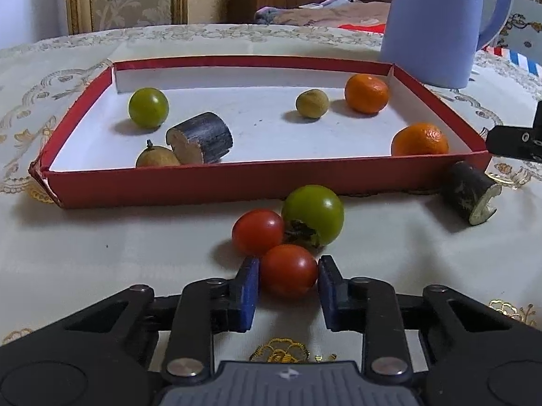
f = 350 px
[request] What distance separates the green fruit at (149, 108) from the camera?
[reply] Looks like 26.6 cm.
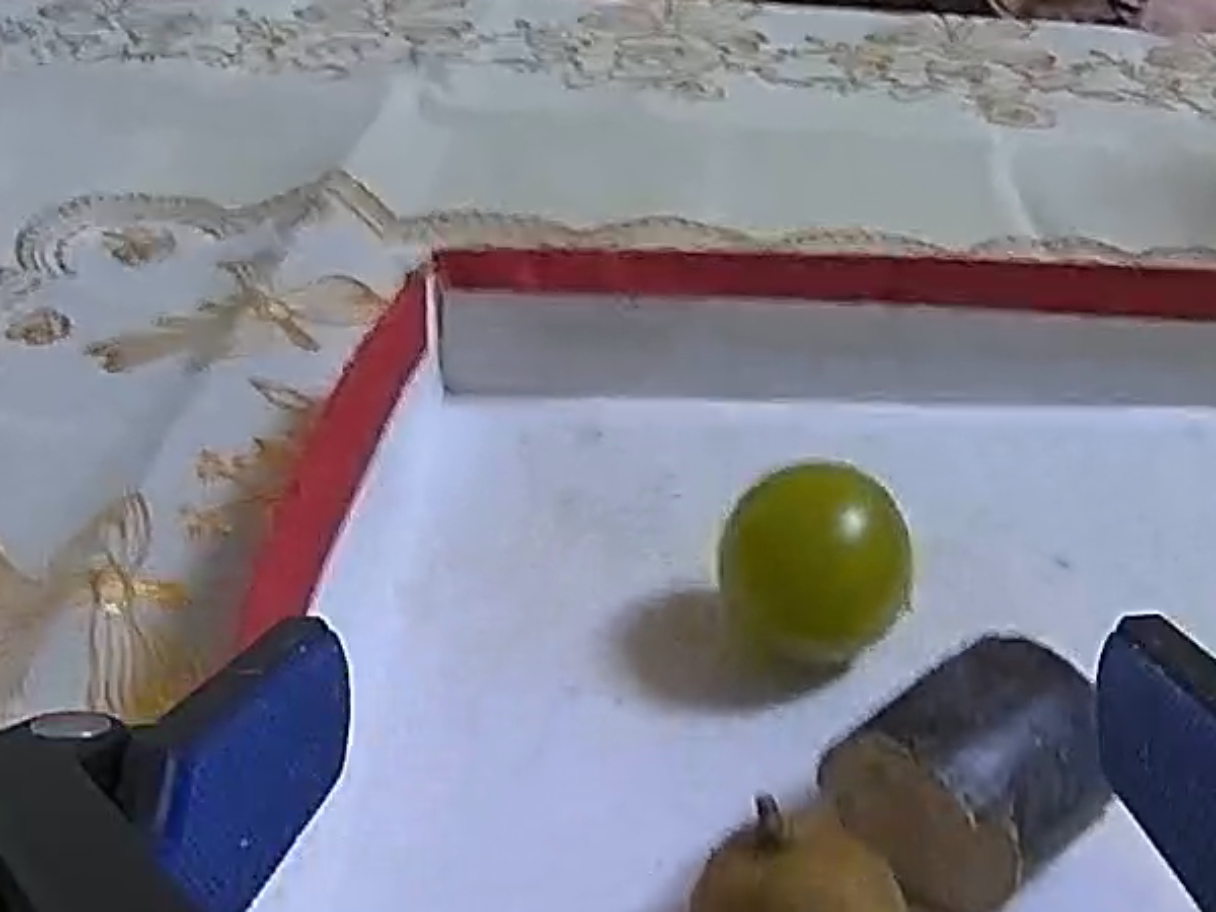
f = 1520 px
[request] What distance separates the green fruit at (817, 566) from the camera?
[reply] Looks like 24.1 cm.
